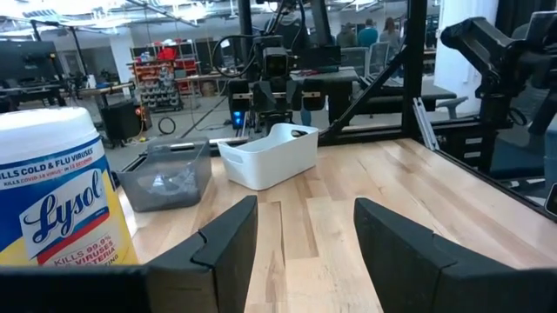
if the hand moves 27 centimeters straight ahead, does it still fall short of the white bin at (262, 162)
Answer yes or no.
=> yes
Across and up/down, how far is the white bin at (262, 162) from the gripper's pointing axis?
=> left: 4.5 centimeters and down: 12.5 centimeters
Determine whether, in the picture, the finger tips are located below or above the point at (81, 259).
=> above
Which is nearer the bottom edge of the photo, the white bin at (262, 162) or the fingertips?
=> the fingertips
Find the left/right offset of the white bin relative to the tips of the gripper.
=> left: 4.5 centimeters
